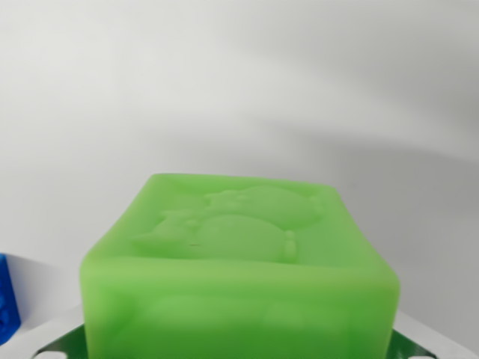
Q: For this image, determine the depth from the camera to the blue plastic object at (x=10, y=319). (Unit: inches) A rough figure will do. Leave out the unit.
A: 9
